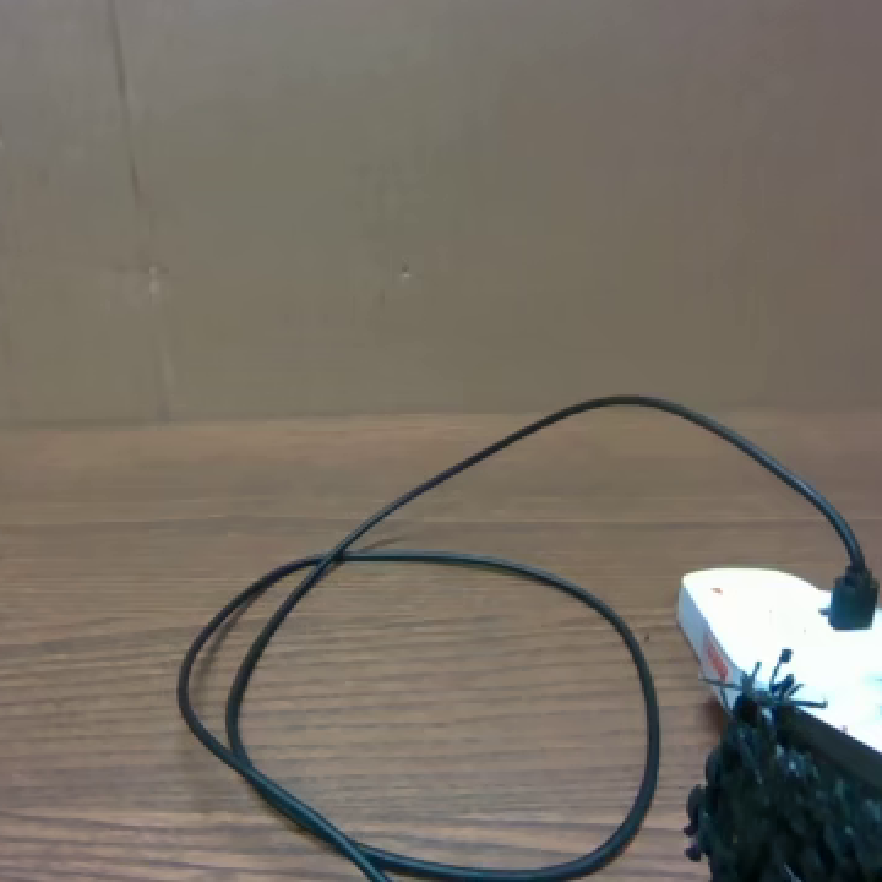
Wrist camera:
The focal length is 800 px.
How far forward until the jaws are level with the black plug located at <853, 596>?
16.6 cm
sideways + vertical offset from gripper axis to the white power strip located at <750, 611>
16.3 cm to the right; 12.3 cm down
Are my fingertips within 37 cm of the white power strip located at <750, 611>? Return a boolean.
true
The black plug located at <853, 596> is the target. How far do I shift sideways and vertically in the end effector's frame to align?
18.6 cm to the right; 10.1 cm down
